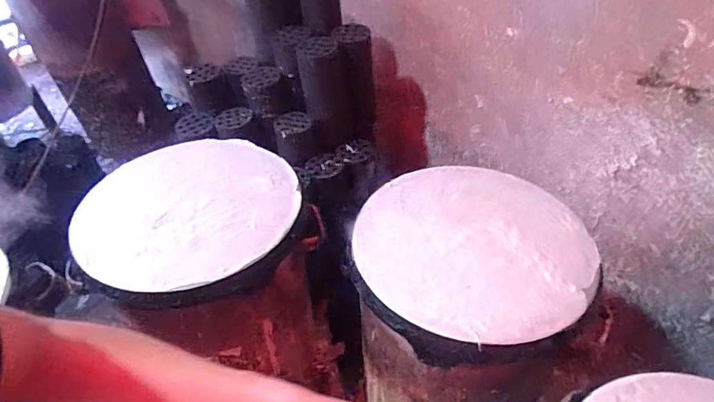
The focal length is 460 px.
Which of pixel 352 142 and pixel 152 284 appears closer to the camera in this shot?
pixel 152 284

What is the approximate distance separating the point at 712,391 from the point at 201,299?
0.681m

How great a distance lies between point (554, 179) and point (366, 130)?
503mm

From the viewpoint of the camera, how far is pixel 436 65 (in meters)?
1.256

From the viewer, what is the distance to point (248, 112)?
3.789 ft

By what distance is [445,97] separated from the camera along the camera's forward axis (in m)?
1.288

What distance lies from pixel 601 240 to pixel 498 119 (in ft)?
1.362

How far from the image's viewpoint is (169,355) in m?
0.349

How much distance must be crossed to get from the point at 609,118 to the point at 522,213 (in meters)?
0.449

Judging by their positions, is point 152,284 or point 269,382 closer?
point 269,382

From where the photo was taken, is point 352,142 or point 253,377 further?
point 352,142

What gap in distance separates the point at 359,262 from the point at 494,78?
0.723m

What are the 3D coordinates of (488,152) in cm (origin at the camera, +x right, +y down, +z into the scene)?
(36.6, -13.5, 127.7)

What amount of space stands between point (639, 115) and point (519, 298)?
61.7 cm

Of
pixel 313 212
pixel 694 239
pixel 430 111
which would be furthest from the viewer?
pixel 430 111

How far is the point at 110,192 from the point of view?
0.808 meters

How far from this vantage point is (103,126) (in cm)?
185.3

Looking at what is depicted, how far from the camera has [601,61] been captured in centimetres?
99.3

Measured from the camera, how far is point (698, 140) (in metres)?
0.953

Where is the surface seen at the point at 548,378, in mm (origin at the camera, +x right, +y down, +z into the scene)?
(554, 513, 1322)

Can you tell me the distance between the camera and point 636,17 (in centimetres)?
91.8

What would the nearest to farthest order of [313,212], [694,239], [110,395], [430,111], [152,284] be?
[110,395] < [152,284] < [313,212] < [694,239] < [430,111]

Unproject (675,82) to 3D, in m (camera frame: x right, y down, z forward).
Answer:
(0.645, -0.240, 0.926)
